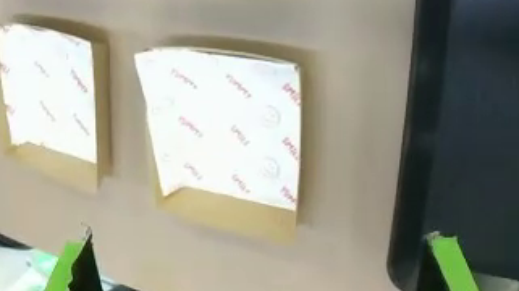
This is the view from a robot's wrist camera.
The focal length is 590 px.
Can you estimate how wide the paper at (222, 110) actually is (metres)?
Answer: 0.122 metres
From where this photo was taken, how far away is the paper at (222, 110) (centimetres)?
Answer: 46.2 centimetres
